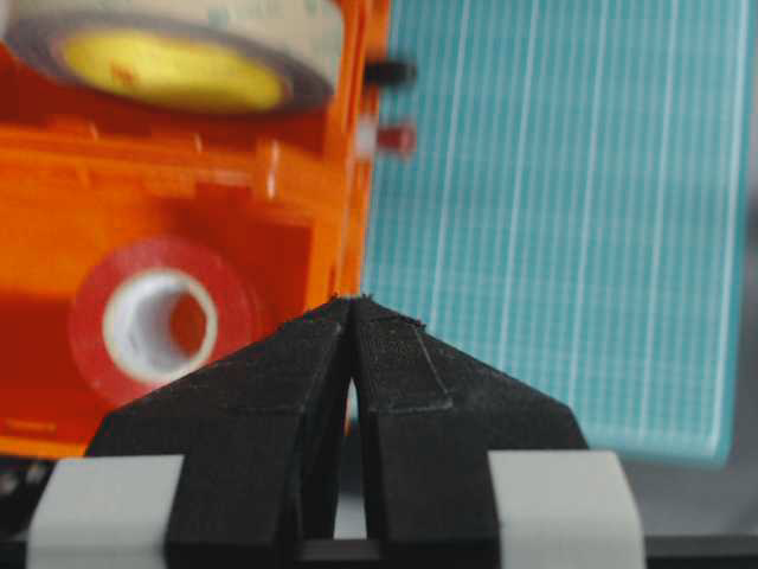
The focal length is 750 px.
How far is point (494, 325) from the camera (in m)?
0.14
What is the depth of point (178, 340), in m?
0.13
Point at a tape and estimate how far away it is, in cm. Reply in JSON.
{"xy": [161, 308], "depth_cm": 28.0}
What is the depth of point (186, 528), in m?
0.08
